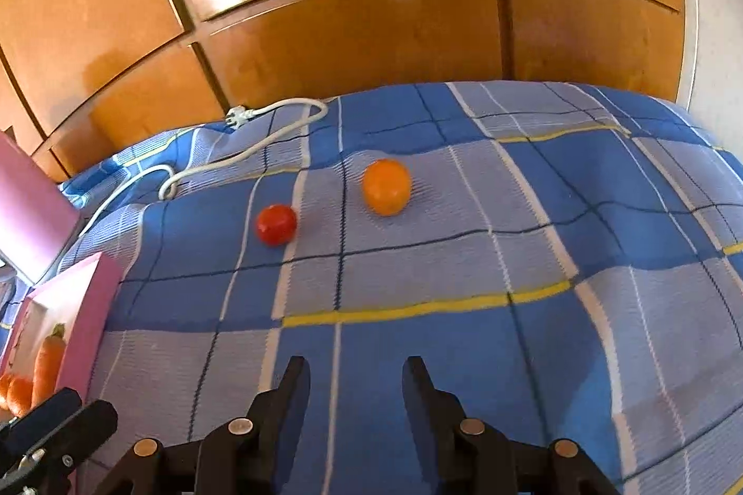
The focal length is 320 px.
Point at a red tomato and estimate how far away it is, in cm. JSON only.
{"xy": [276, 223], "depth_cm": 20.6}
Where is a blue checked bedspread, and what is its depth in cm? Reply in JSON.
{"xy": [579, 268], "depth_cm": 14.7}
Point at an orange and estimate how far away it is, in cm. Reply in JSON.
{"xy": [387, 181], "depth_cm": 19.7}
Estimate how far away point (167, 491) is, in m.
0.056
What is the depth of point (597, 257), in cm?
14.5
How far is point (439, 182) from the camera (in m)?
0.220
